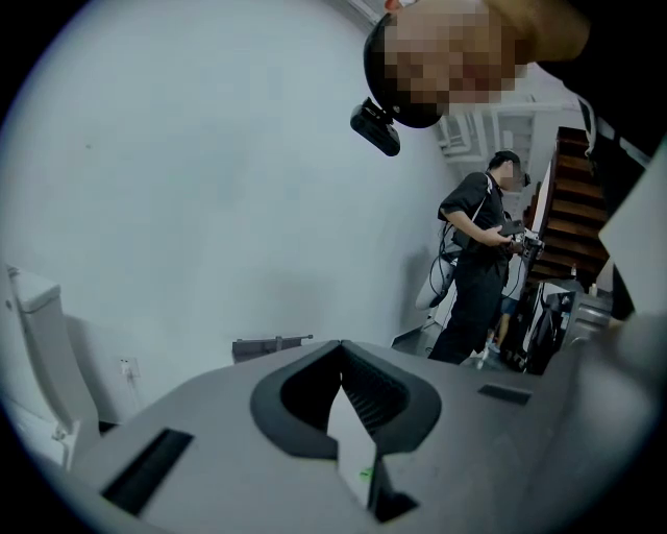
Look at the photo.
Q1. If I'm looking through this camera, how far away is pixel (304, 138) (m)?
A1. 0.502 m.

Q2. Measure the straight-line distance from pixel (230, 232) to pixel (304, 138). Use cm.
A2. 44.5 cm.

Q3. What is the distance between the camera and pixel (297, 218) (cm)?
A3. 55.5 cm.

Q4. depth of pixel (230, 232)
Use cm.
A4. 42.1 cm.

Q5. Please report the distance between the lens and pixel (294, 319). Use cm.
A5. 61.8 cm.

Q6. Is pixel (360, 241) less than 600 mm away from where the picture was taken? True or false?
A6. False.

